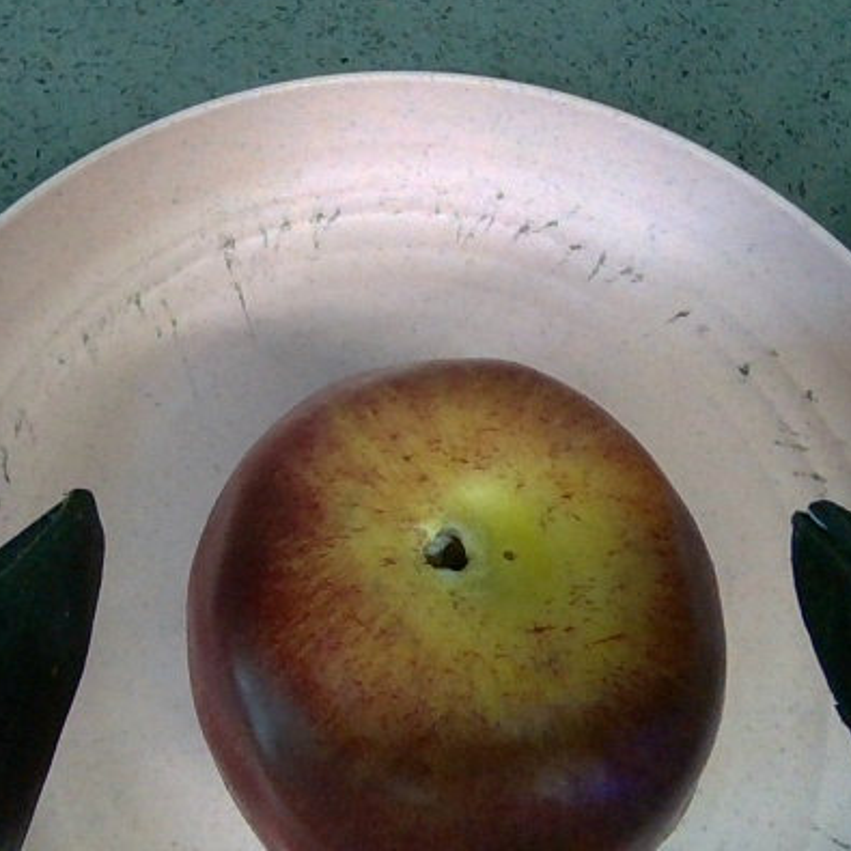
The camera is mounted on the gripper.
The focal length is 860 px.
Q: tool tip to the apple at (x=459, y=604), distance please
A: 0.9 cm.
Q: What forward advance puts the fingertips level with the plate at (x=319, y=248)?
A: 10.4 cm.
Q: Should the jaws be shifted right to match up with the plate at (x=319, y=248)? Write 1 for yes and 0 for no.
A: 0
